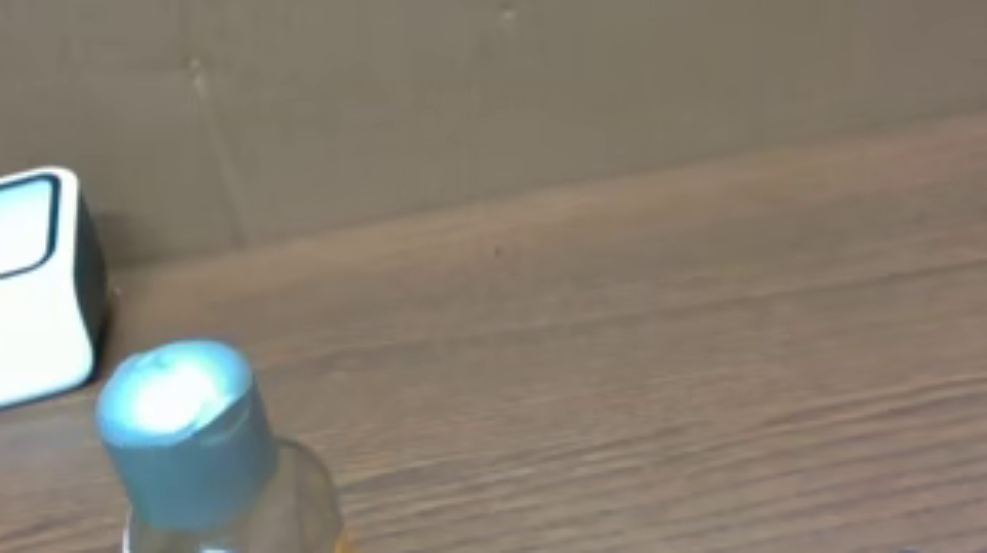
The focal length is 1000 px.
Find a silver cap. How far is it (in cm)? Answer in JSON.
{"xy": [182, 413], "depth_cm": 18.4}
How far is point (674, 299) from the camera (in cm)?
48.1
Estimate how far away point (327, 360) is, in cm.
50.3
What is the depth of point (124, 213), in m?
0.660
